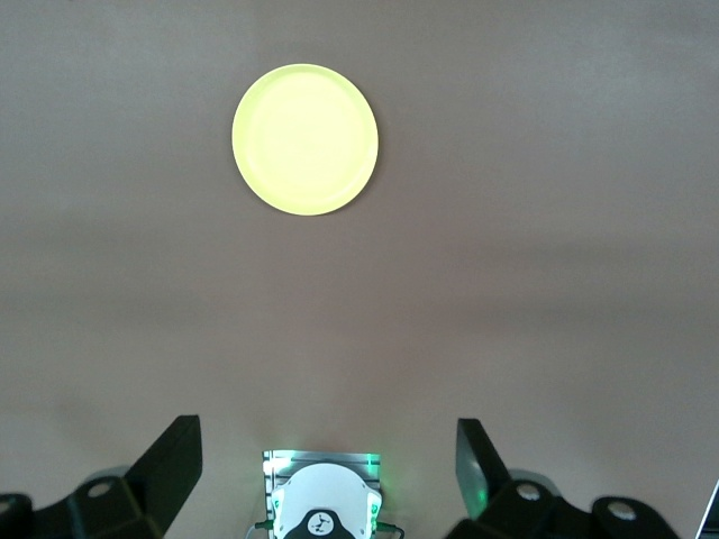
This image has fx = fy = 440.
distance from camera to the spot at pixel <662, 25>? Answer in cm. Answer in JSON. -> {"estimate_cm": 52}
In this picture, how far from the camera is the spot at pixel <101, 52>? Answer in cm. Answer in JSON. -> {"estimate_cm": 53}
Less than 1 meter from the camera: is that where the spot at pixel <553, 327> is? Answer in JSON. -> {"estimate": true}
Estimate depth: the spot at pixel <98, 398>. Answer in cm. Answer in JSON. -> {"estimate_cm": 70}
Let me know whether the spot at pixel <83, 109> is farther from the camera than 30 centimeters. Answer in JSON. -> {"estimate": true}
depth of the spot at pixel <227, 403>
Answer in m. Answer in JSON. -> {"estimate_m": 0.69}
